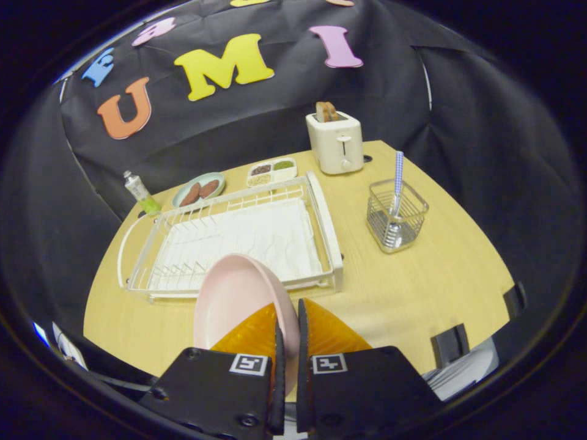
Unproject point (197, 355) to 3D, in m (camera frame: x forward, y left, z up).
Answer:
(0.058, 0.043, -0.069)

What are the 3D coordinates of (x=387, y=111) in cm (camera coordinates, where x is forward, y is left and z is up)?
(66.8, -41.8, 55.6)

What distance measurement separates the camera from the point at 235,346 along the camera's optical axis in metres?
0.078

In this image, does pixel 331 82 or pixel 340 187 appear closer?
pixel 340 187

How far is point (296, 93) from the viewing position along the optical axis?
0.604 meters

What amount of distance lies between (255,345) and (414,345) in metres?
0.239

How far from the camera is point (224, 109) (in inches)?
23.98

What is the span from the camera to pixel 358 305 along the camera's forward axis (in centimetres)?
25.2

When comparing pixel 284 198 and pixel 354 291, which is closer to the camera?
pixel 354 291

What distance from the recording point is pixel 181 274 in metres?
0.349

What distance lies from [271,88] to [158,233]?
0.694 m

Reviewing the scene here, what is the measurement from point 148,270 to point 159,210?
313 millimetres

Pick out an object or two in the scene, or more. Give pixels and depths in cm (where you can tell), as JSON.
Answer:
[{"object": "white dish rack", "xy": [238, 235], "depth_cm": 40.8}, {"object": "tabletop", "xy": [415, 287], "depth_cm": 25.3}, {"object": "spoon", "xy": [397, 184], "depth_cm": 28.5}, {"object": "wire basket", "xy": [398, 220]}, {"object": "pink plate", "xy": [238, 293]}, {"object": "toaster", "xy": [336, 143], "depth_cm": 45.7}]

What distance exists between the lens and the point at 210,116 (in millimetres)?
618

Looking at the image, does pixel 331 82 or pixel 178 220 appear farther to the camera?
pixel 331 82

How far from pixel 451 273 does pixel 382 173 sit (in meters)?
0.376

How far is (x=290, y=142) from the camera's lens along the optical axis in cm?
75.3

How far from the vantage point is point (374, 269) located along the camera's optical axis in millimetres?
302
